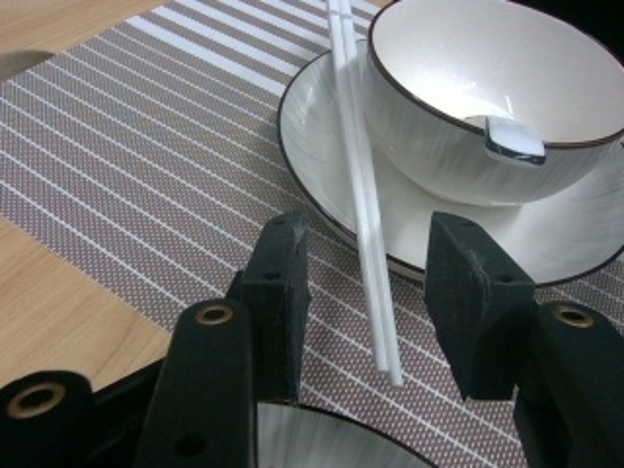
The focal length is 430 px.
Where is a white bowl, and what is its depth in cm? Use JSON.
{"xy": [500, 88], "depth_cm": 21.9}
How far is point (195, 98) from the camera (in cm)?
25.4
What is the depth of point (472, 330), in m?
0.08
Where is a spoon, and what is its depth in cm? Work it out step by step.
Location: (513, 139)
Opposite edges: (484, 131), (545, 149)
Size in pixels = √((545 - 484)² + (149 - 131)²) = 64 px
Real size ≈ 1.8 cm
Distance = focal length × real size / size in pixels = 430 × 1.8 / 64 = 12.1 cm
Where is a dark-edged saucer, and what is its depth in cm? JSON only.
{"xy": [587, 225], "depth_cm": 20.3}
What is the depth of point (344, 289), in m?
0.19
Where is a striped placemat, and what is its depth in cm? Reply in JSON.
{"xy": [112, 166], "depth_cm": 21.5}
